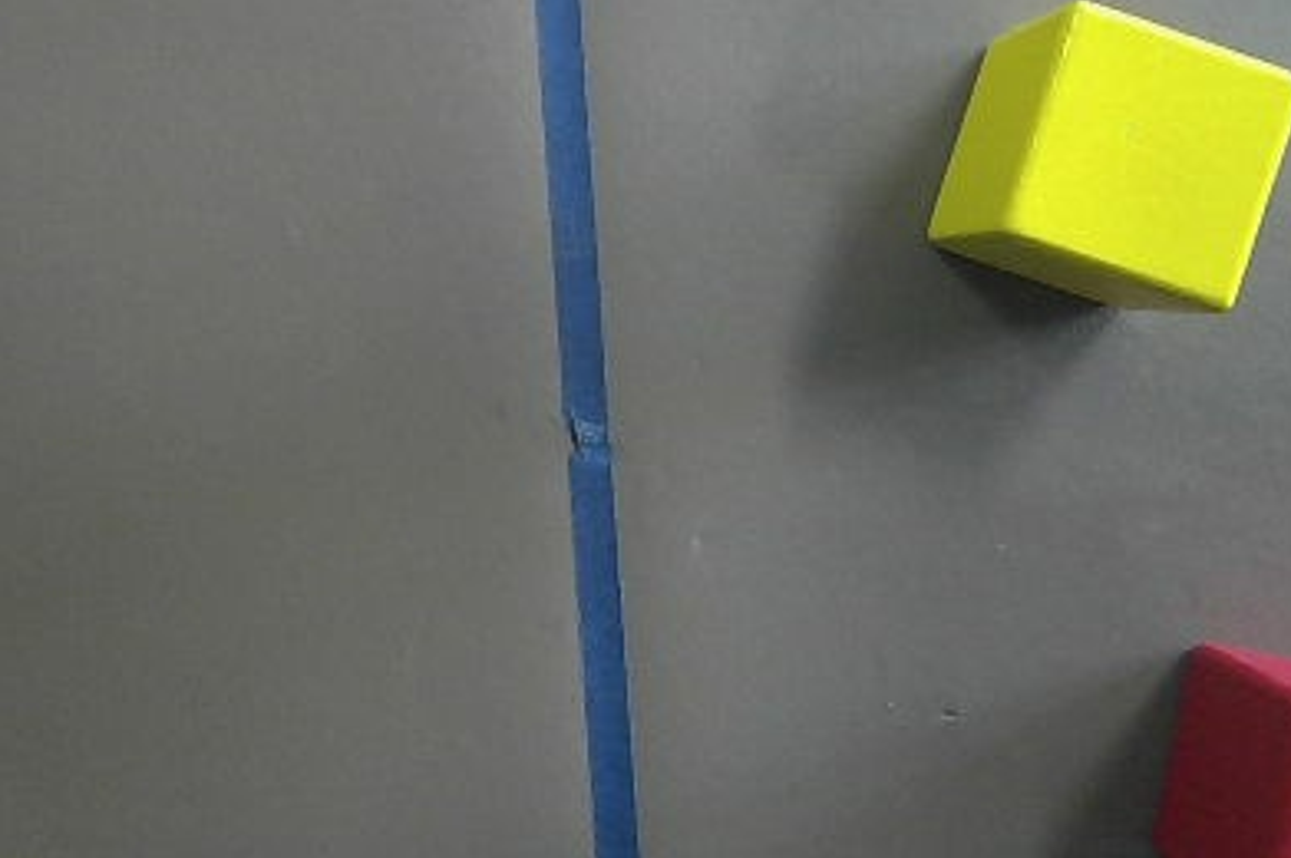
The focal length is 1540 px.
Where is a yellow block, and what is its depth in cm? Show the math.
Location: (1117, 163)
Edges: (970, 111), (1262, 205)
Apparent size = sqrt((1262 - 970)**2 + (205 - 111)**2) = 307 px
True size ~ 6.1 cm
Distance from the camera = focal length * true size / apparent size = 1540 * 6.1 / 307 = 30.6 cm
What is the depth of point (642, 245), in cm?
34.4
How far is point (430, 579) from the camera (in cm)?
34.3
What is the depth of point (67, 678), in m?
0.339
